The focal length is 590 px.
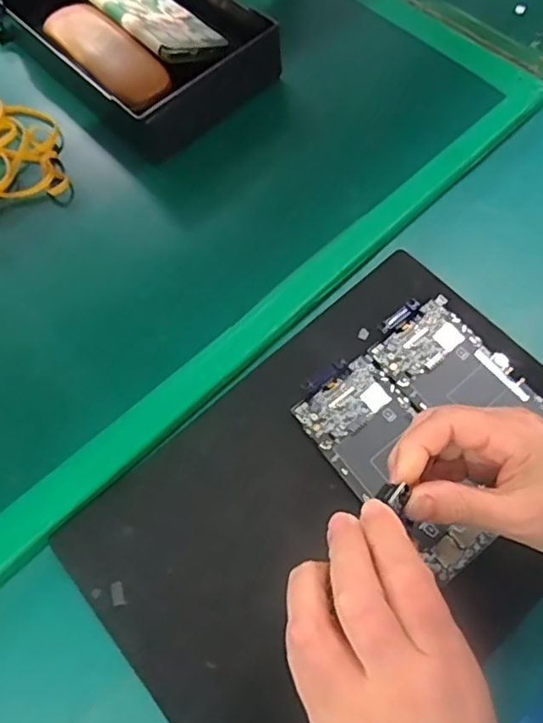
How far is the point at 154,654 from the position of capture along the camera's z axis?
384 millimetres

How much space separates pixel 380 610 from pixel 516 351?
11.24 inches

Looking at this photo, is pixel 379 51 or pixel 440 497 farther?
pixel 379 51

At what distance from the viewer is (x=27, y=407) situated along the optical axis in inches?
18.15

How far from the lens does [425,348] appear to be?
44.2 centimetres

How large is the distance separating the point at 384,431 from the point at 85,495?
217 millimetres

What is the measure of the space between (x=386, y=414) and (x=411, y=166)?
0.24 meters

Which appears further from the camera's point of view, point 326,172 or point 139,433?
point 326,172

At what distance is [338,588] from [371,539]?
3.0 centimetres

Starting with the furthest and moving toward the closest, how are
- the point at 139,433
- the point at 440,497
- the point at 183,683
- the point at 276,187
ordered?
the point at 276,187 → the point at 139,433 → the point at 183,683 → the point at 440,497

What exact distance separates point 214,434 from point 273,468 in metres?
0.05

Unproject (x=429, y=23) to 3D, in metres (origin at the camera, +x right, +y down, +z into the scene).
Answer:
(0.160, -0.342, 0.579)

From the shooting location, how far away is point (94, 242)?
516mm

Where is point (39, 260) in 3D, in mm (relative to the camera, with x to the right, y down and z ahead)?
(-194, -86, 512)

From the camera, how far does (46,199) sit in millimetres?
538

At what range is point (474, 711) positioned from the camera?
8.55 inches

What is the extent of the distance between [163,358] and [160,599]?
17.5cm

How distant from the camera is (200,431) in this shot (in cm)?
44.4

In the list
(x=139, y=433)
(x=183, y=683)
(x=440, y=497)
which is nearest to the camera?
(x=440, y=497)

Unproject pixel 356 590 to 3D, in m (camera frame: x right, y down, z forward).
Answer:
(0.032, 0.084, 0.216)

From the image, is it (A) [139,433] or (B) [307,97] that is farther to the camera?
(B) [307,97]

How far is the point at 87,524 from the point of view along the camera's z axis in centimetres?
42.3

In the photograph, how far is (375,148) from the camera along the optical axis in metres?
0.55
